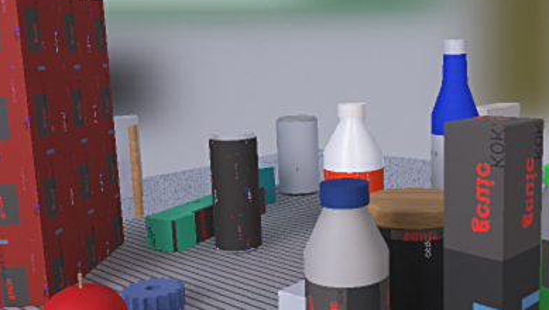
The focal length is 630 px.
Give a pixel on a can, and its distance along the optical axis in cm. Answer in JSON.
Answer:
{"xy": [236, 192], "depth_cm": 69.4}

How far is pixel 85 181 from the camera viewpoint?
2.215 feet

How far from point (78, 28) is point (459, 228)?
477 millimetres

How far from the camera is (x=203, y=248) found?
0.739 m

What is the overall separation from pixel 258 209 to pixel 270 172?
22.8 cm

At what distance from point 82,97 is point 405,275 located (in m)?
0.407

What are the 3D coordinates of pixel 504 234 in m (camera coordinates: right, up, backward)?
(0.121, -0.042, -0.320)

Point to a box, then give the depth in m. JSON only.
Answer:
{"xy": [491, 269], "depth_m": 0.327}

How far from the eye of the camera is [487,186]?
32.3 cm

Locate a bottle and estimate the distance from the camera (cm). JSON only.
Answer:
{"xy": [347, 305], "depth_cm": 36.1}

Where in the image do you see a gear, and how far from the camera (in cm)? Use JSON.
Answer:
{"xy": [154, 298], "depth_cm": 54.1}

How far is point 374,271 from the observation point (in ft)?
1.188

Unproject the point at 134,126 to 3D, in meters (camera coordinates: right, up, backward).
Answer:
(-0.428, 0.089, -2.023)

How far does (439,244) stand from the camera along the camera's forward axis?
1.361ft

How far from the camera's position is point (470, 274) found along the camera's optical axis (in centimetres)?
33.8

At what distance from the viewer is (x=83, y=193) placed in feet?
2.201

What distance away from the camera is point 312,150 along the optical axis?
0.983m
